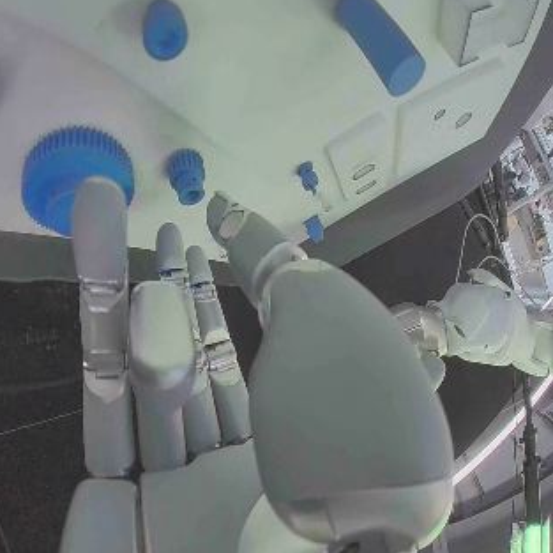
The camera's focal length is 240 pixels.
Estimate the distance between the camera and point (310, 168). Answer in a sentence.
From the lens, point (310, 168) is about 19.3 cm away.
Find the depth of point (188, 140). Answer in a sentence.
The scene depth at point (188, 140) is 12.2 cm.
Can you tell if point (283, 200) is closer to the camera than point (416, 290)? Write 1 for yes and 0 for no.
1
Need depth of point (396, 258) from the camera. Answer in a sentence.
In camera coordinates, point (396, 258) has a depth of 70.8 cm.
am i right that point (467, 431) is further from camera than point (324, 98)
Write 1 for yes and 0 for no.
1
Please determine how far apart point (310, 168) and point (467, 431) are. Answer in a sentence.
A straight line from point (310, 168) to point (467, 431) would be 140.9 cm long.
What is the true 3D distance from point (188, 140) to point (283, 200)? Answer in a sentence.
In the real scene, point (188, 140) and point (283, 200) are separated by 12.4 cm, point to point.
